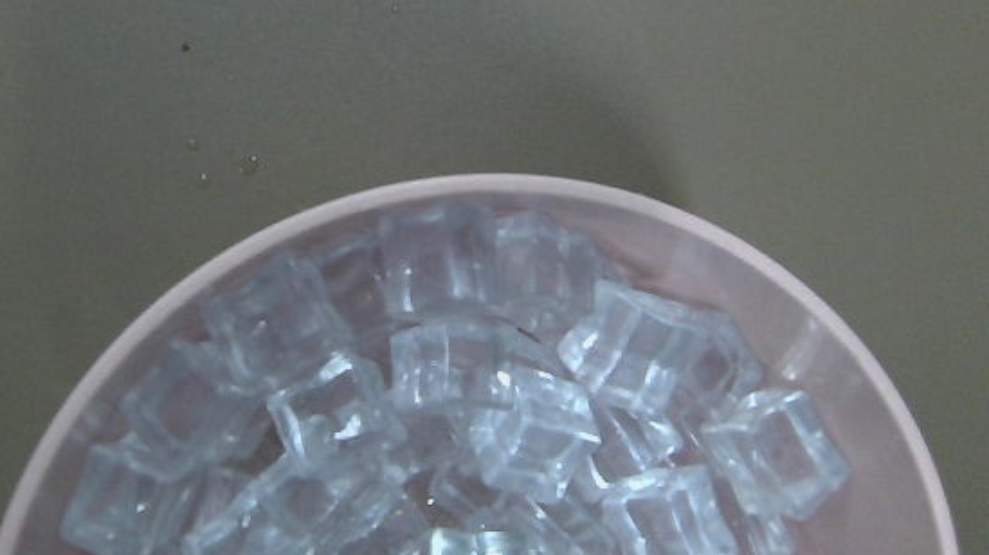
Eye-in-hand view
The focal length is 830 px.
<question>Tell me if the ice located at <775, 453> would slide into a 6 cm opening without touching the sides. True or false?</question>
<answer>true</answer>
<question>Work out how far the ice located at <775, 453> is from the camera's viewpoint.</question>
<answer>20.1 cm</answer>
